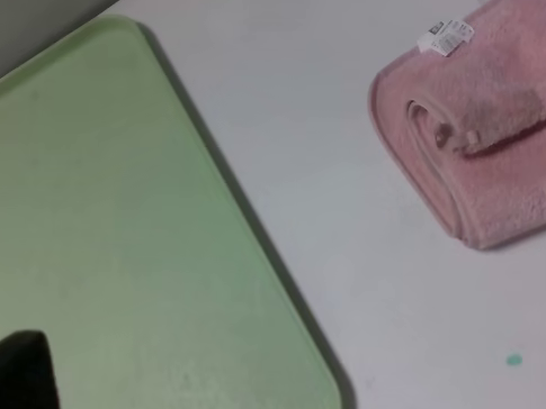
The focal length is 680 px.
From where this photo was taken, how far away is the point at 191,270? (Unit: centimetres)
50.6 centimetres
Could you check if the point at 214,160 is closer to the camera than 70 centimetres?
yes
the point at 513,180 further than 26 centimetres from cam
yes
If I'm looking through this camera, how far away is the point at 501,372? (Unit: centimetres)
40.1 centimetres
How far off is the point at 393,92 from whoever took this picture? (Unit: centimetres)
48.5 centimetres
